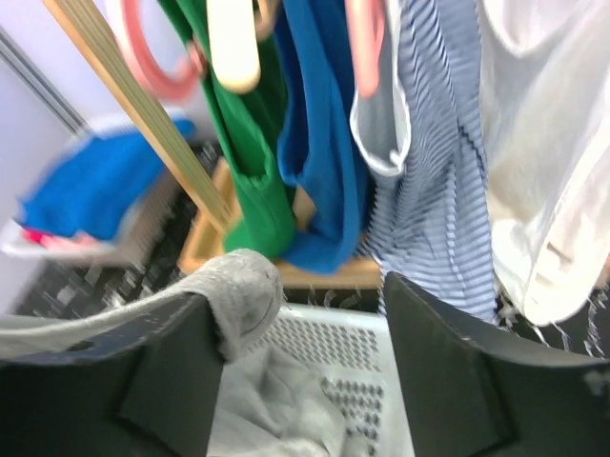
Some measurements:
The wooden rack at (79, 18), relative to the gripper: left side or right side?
left
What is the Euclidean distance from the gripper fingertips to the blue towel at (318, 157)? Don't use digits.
sixteen centimetres
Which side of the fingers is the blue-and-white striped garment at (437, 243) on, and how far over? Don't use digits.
right by fifteen centimetres
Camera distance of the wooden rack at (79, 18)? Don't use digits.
thirty-eight centimetres
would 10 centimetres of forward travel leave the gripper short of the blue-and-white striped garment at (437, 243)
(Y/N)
Y
